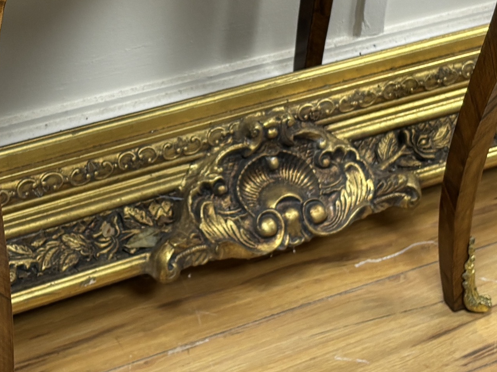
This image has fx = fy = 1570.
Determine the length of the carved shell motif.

0.30 m

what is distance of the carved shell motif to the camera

1.75 m

